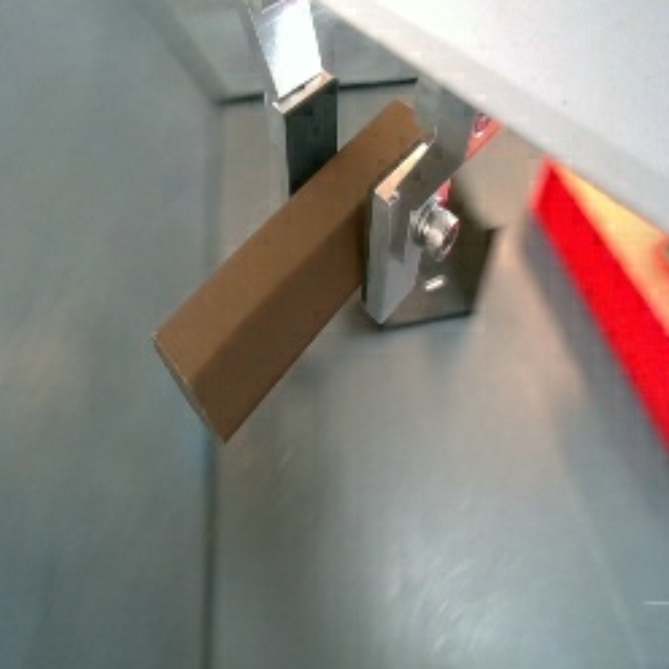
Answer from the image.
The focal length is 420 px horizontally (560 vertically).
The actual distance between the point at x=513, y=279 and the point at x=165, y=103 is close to 37 cm.
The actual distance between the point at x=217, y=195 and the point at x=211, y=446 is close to 22 cm.
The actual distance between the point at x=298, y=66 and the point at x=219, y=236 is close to 30 cm.
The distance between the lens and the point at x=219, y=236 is 41 cm.
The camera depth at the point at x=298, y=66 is 13 cm.
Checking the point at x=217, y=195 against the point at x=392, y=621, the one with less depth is the point at x=392, y=621.
